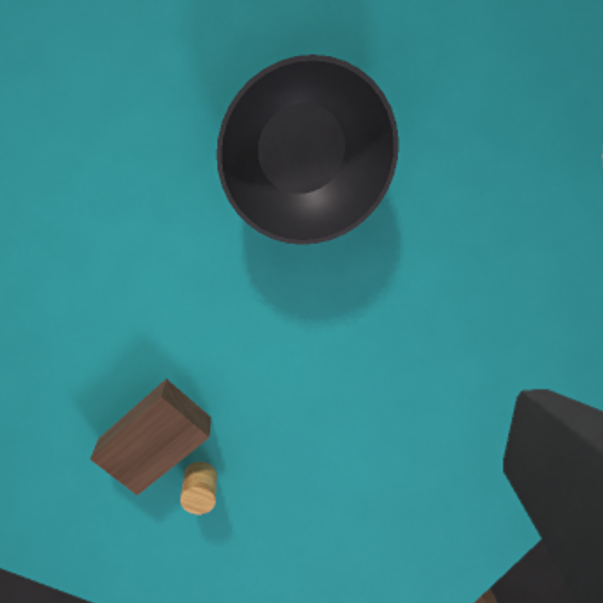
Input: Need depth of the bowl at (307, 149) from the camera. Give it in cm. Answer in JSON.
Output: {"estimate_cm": 36.1}
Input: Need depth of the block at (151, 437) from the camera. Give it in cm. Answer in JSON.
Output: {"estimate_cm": 40.5}
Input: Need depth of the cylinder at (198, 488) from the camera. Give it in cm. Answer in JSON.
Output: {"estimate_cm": 42.2}
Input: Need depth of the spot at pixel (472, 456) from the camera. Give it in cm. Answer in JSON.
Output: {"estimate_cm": 47.4}
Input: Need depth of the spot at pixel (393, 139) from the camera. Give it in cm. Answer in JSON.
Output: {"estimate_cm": 33.0}
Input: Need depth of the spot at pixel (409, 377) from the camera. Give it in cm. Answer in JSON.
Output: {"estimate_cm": 43.9}
